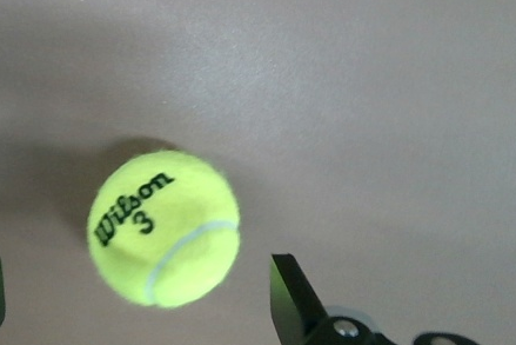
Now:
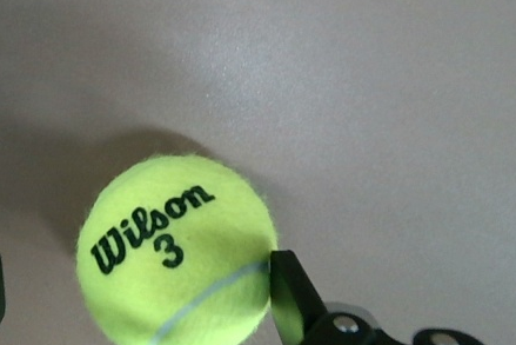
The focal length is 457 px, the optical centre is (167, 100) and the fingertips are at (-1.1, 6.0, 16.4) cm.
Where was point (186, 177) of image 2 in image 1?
[153, 167]
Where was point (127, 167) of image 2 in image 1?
[116, 168]
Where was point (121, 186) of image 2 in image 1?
[109, 183]
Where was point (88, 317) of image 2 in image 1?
[102, 282]
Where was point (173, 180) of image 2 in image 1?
[143, 172]
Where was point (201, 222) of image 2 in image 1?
[164, 198]
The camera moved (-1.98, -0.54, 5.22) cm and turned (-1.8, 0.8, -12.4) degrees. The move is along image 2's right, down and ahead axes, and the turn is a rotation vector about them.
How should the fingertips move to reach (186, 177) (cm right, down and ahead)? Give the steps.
Same point in image 1: (153, 167)
Lens distortion: small
Without the rotation = (153, 167) rotated by (1.8, -0.8, 12.4) degrees = (134, 147)
Disparity in x = 134 - 186 = -52 px
Pixels from centre = 134 - 167 = -33 px
Depth = (focal length × move right - pixels from centre × move ahead) / disparity = (457 × (-1.98) - (-33) × 5.22) / (-52) = (-904.86 - (-172.26)) / (-52) = -732.6 / (-52) = 14.1 cm
Right of the camera = (x - centre x) × depth / focal length = (186 - 167) × 14.1 / 457 = 0.6 cm
Down from the camera = (y - centre y) × depth / focal length = (177 - 100) × 14.1 / 457 = 2.4 cm
Offset = (right, down, depth) - fingertips = (0.6, 2.4, 14.1) - (-1.1, 6.0, 16.4) = (1.7, -3.6, -2.3) cm
Would the fingertips close on that exact spot? no
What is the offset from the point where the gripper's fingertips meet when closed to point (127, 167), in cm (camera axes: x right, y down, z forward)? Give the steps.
Same point in image 1: (116, 168)
Lens distortion: small
Without the rotation = (116, 168) rotated by (1.8, -0.8, 12.4) degrees = (98, 140)
Disparity in x = 98 - 127 = -29 px
Pixels from centre = 98 - 167 = -69 px
Depth = (focal length × move right - pixels from centre × move ahead) / disparity = (457 × (-1.98) - (-69) × 5.22) / (-29) = (-904.86 - (-360.18)) / (-29) = -544.68 / (-29) = 18.8 cm
Right of the camera = (x - centre x) × depth / focal length = (127 - 167) × 18.8 / 457 = -1.6 cm
Down from the camera = (y - centre y) × depth / focal length = (167 - 100) × 18.8 / 457 = 2.8 cm
Offset = (right, down, depth) - fingertips = (-1.6, 2.8, 18.8) - (-1.1, 6.0, 16.4) = (-0.5, -3.2, 2.4) cm
Would the fingertips close on that exact spot? no
